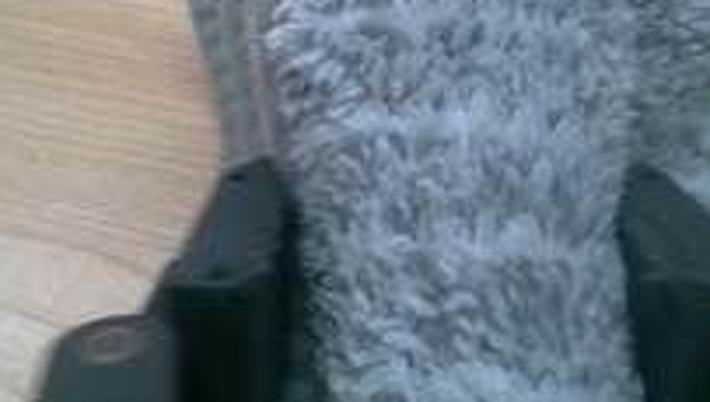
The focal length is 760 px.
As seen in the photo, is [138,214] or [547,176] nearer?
[547,176]

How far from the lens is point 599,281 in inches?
3.15

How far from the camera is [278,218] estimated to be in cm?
8.4

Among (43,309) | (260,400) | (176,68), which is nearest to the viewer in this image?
(260,400)

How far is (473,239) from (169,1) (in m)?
0.112

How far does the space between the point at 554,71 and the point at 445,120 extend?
0.014m

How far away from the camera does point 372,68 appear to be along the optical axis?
3.35 inches

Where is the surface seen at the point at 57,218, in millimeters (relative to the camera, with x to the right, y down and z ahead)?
(-53, 3, 138)

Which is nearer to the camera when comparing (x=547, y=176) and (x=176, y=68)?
(x=547, y=176)

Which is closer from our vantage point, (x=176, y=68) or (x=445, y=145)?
(x=445, y=145)

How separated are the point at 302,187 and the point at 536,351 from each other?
31mm

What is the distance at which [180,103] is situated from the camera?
151 millimetres

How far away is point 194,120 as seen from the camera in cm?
14.8

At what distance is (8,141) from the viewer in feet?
0.483

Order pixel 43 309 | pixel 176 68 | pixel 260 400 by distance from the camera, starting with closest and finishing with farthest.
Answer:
1. pixel 260 400
2. pixel 43 309
3. pixel 176 68

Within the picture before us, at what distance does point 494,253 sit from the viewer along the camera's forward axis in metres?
0.079

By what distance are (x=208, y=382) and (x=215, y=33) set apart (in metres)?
0.061

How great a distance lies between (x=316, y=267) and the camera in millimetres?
85

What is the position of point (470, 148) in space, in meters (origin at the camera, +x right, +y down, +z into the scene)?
(0.013, -0.006, 0.082)

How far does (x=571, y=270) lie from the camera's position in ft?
0.261

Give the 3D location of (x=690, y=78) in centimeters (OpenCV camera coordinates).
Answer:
(4.4, -1.6, 9.7)

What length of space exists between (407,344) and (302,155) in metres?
0.024

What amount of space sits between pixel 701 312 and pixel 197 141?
0.330 ft
